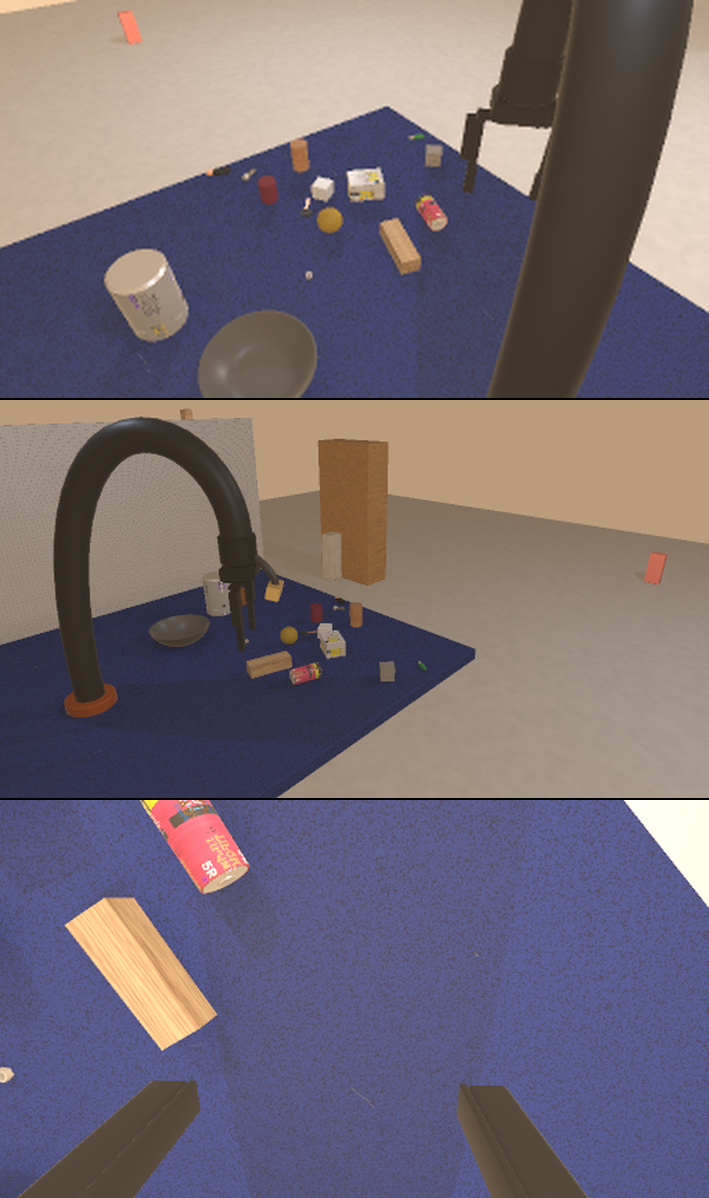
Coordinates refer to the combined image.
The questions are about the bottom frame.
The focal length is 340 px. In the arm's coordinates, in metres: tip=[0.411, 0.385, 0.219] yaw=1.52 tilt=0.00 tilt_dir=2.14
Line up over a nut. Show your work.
Nut: at (3, 1073)
Where the gripper would land: (349, 978)
Error right in the picture ≈ -0.257 m
Error up in the picture ≈ -0.074 m
Picture right, in the arm's axes = (cos(yaw), sin(yaw)) = (cos(1.52), sin(1.52)) = (0.051, 0.999)
Picture up, in the arm's axes = (-sin(yaw), cos(yaw)) = (-0.999, 0.051)
Move = error right × picture right + error up × picture up = -0.257 × (0.051, 0.999) + (-0.074) × (-0.999, 0.051) = (0.061, -0.261) m
New position = tip + move = (0.411, 0.385) + (0.061, -0.261) = (0.472, 0.124) m
Length of the move = √(0.061² + (-0.261)²) = 0.268 m
Already lined up (within 0.02 m)? 0.268 ≥ 0.02, so no
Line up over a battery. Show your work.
Battery: at (190, 825)
Where the gripper would land: (349, 978)
Error right in the picture ≈ -0.084 m
Error up in the picture ≈ 0.091 m
Picture right, in the arm's axes = (cos(yaw), sin(yaw)) = (cos(1.52), sin(1.52)) = (0.051, 0.999)
Picture up, in the arm's axes = (-sin(yaw), cos(yaw)) = (-0.999, 0.051)
Move = error right × picture right + error up × picture up = -0.084 × (0.051, 0.999) + 0.091 × (-0.999, 0.051) = (-0.095, -0.079) m
New position = tip + move = (0.411, 0.385) + (-0.095, -0.079) = (0.316, 0.306) m
Length of the move = √((-0.095)² + (-0.079)²) = 0.124 m
Already lined up (within 0.02 m)? 0.124 ≥ 0.02, so no
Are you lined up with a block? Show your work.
Block: at (141, 970)
Where the gripper would land: (349, 978)
Error right in the picture ≈ -0.127 m
Error up in the picture ≈ 0.012 m
Picture right, in the arm's axes = (cos(yaw), sin(yaw)) = (cos(1.52), sin(1.52)) = (0.051, 0.999)
Picture up, in the arm's axes = (-sin(yaw), cos(yaw)) = (-0.999, 0.051)
Move = error right × picture right + error up × picture up = -0.127 × (0.051, 0.999) + 0.012 × (-0.999, 0.051) = (-0.018, -0.126) m
New position = tip + move = (0.411, 0.385) + (-0.018, -0.126) = (0.393, 0.259) m
Length of the move = √((-0.018)² + (-0.126)²) = 0.127 m
Lined up (within 0.02 m)? 0.127 ≥ 0.02, so no
